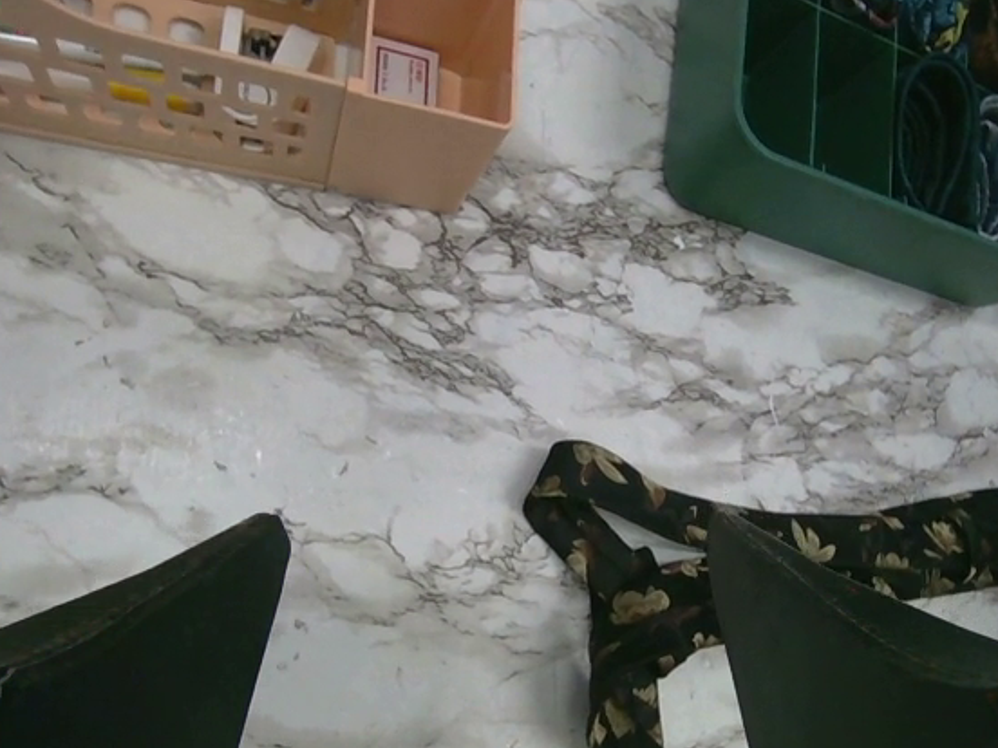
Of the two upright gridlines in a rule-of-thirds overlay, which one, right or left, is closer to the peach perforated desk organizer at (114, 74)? left
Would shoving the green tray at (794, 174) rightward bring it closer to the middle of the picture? no
